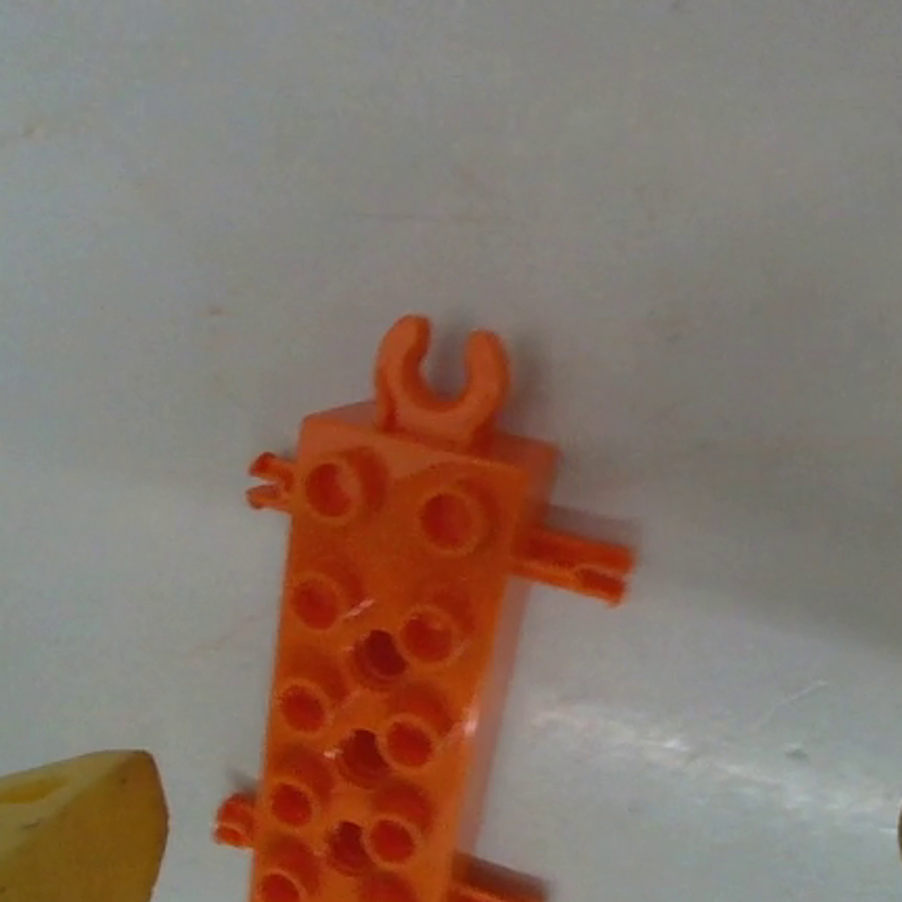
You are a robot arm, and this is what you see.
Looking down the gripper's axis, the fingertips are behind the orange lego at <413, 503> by 3 cm.
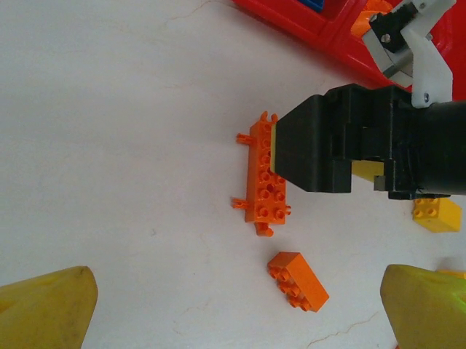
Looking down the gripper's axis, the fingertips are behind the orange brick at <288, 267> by 11 cm.
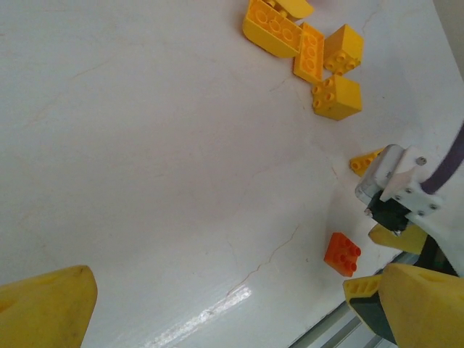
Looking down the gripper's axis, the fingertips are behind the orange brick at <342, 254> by 14 cm.
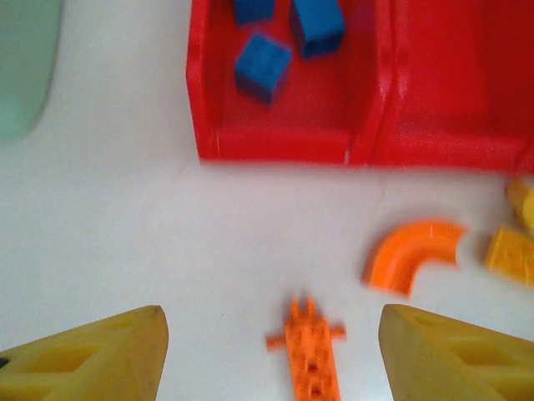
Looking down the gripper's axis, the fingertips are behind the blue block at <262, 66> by 18 cm.
